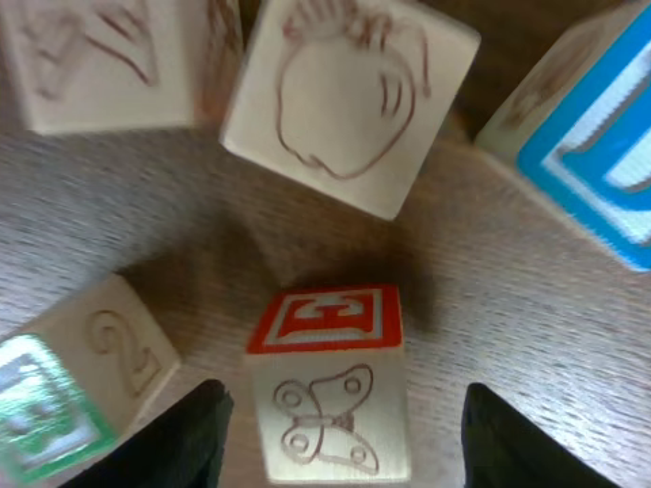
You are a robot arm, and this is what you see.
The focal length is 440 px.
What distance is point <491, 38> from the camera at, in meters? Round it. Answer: I'd say 0.09 meters.
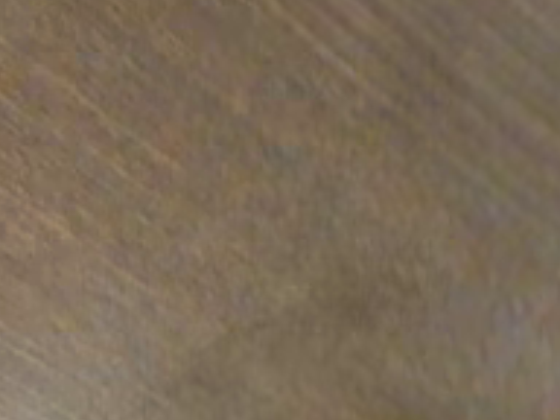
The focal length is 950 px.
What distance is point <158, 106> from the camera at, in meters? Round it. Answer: I'd say 0.24 meters.
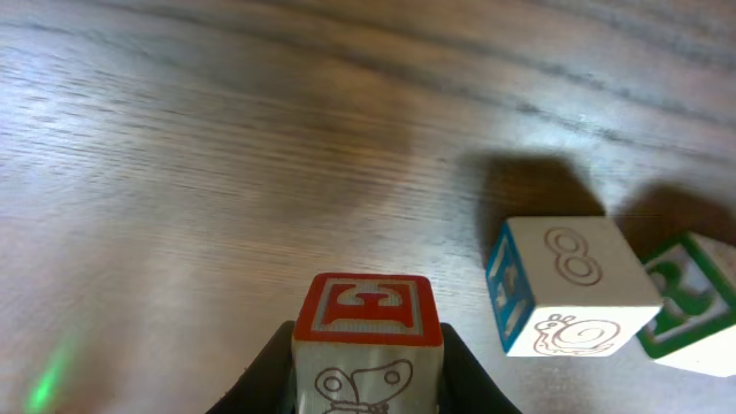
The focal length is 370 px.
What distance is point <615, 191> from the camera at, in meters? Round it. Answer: I'd say 0.10 meters.
